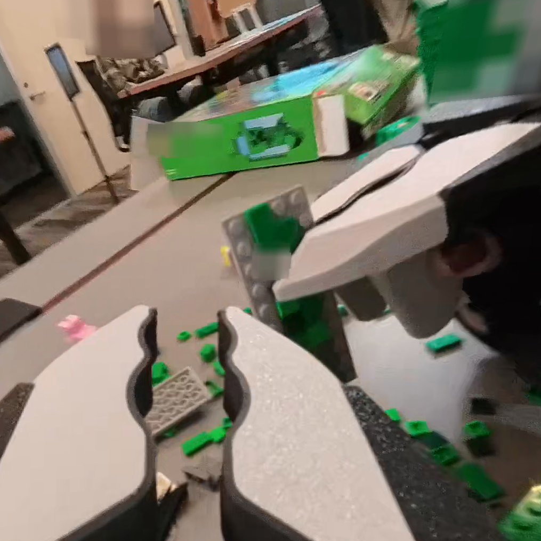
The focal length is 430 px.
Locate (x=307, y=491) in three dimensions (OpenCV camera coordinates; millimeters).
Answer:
(6, 37, 69)

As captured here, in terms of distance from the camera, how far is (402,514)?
68mm

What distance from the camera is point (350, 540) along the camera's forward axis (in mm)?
62

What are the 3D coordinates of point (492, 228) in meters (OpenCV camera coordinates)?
(0.069, -0.011, 0.159)

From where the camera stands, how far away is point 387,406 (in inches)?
8.73

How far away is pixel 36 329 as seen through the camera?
0.382m

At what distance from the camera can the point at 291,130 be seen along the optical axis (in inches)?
22.86

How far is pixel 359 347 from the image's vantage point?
0.874 feet

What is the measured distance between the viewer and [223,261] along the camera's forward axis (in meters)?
0.413

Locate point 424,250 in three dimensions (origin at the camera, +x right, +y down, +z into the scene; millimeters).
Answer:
(46, -4, 150)

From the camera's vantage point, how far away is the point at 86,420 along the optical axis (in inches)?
2.98

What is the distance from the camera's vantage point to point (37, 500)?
0.190 ft
